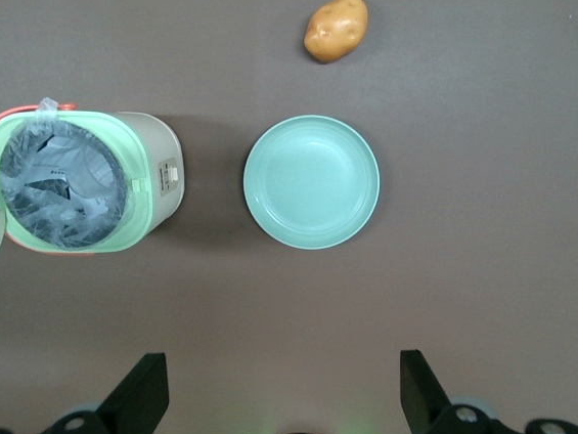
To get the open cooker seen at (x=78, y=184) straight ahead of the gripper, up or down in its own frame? up
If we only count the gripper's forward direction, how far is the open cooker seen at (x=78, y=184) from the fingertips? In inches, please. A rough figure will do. 11 in
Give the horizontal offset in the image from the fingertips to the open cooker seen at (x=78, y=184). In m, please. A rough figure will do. 0.25 m left
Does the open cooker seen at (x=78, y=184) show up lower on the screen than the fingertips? no
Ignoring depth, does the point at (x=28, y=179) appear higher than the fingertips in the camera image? yes
